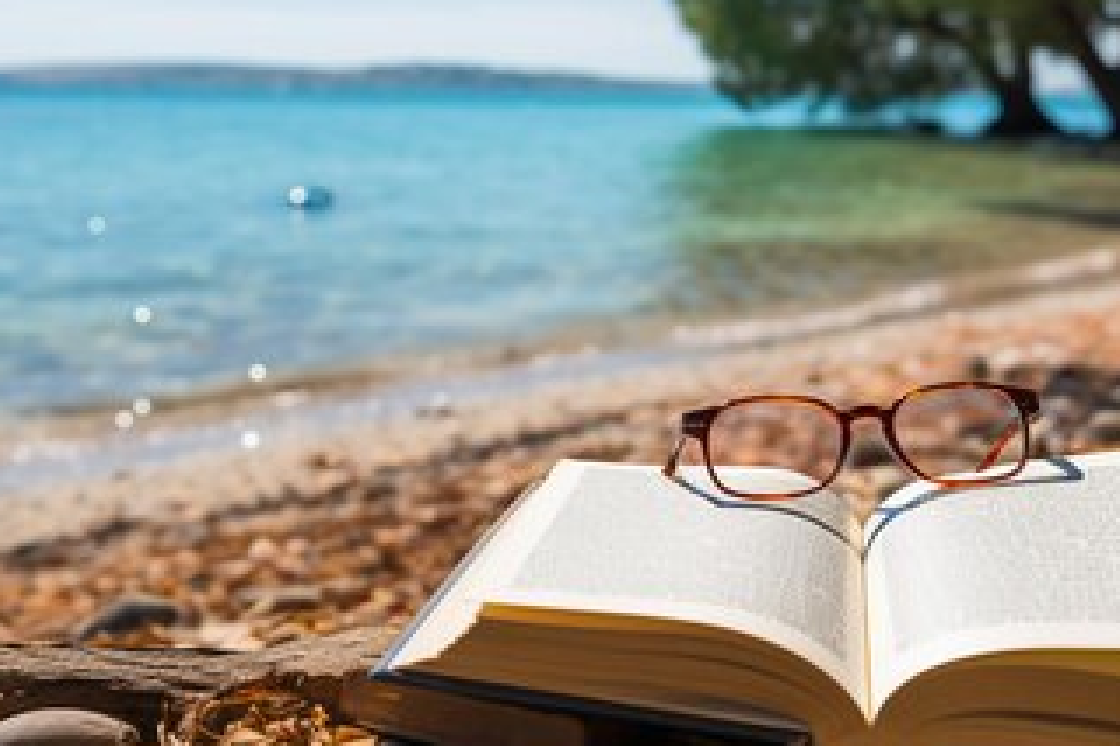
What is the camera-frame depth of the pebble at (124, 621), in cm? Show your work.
Edges: (75, 630), (185, 611)
Physical size across the view ~ 7.5 cm
Apparent size = sqrt((185 - 75)**2 + (630 - 611)**2) = 112 px
Focal length ~ 1310 px
Depth = focal length * physical size / apparent size = 1310 * 7.5 / 112 = 87.7 cm
